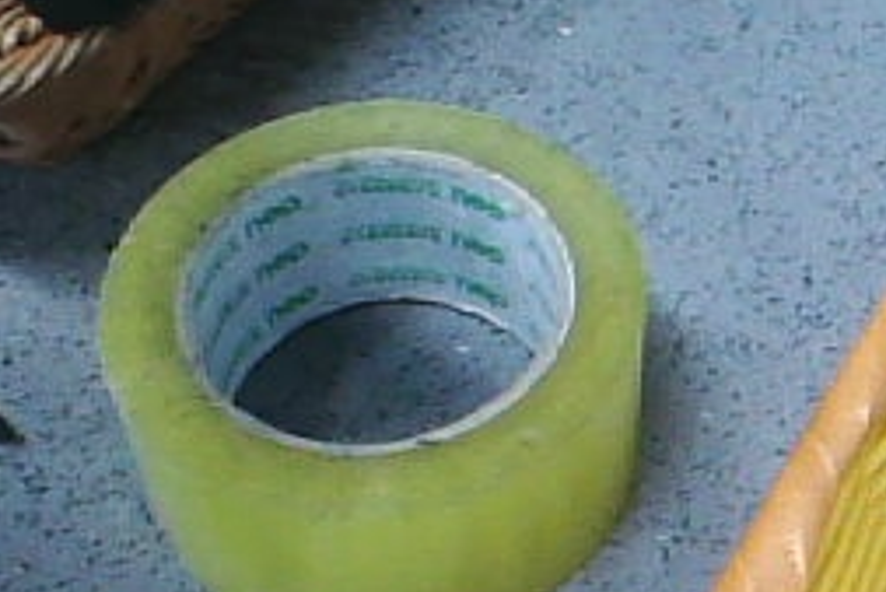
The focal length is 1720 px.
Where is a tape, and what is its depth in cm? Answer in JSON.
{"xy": [341, 204], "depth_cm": 38.2}
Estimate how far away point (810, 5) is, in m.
0.468
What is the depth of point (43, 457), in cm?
38.4
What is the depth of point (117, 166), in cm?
44.0
